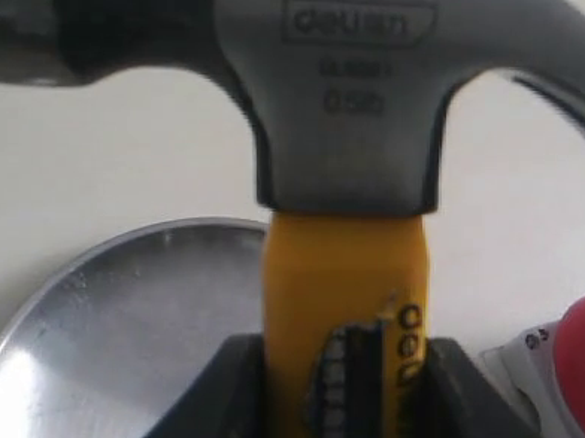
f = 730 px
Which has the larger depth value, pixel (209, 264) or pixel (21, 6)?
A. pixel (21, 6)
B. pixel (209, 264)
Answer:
B. pixel (209, 264)
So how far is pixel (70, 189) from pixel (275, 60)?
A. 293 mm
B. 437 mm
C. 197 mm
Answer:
A. 293 mm
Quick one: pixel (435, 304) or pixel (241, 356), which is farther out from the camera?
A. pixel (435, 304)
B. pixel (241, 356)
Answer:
A. pixel (435, 304)
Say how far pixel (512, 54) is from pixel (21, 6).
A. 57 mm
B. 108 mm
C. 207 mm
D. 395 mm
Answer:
A. 57 mm
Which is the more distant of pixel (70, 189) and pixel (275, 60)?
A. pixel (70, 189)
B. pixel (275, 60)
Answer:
A. pixel (70, 189)
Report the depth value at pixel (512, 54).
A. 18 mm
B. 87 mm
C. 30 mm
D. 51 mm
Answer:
B. 87 mm
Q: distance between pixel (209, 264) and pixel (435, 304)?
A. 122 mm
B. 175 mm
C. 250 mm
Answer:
A. 122 mm
